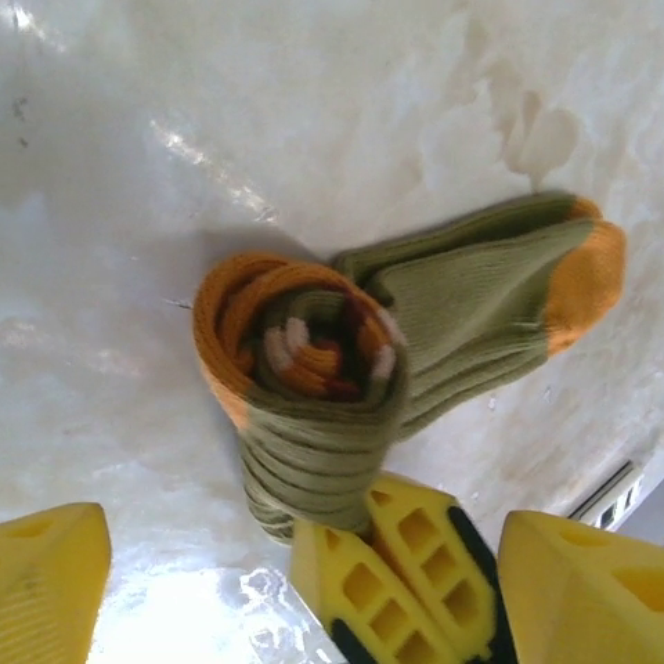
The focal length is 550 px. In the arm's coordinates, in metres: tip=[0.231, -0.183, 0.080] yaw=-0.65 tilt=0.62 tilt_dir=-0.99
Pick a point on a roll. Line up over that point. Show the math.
Roll: pixel (311, 374)
Going straight down, the gripper lands at: (156, 336)
Offset right in the image ~ 0.029 m
Offset up in the image ~ -0.005 m
Image right, in the arm's axes = (cos(yaw), sin(yaw)) = (cos(-0.65), sin(-0.65)) = (0.796, -0.605)
Image up, in the arm's axes = (-sin(yaw), cos(yaw)) = (0.605, 0.796)
Move = offset right * image right + offset up * image up = 0.029 * (0.796, -0.605) + (-0.005) * (0.605, 0.796) = (0.020, -0.022) m
New position = tip + move = (0.231, -0.183) + (0.020, -0.022) = (0.251, -0.205) m
Length of the move = sqrt(0.020**2 + (-0.022)**2) = 0.030 m
Lined up already (within 0.02 m)? 0.030 >= 0.02, so no
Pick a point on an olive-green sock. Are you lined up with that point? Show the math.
Olive-green sock: pixel (462, 298)
Going straight down, the gripper lands at: (156, 336)
Offset right in the image ~ 0.098 m
Offset up in the image ~ -0.015 m, after correcting for the viewing angle (in raw pixels, the point is above the landing spot)
Image right, in the arm's axes = (cos(yaw), sin(yaw)) = (cos(-0.65), sin(-0.65)) = (0.796, -0.605)
Image up, in the arm's axes = (-sin(yaw), cos(yaw)) = (0.605, 0.796)
Move = offset right * image right + offset up * image up = 0.098 * (0.796, -0.605) + (-0.015) * (0.605, 0.796) = (0.069, -0.071) m
New position = tip + move = (0.231, -0.183) + (0.069, -0.071) = (0.300, -0.254) m
Length of the move = sqrt(0.069**2 + (-0.071)**2) = 0.099 m
Lined up (within 0.02 m)? 0.099 >= 0.02, so no
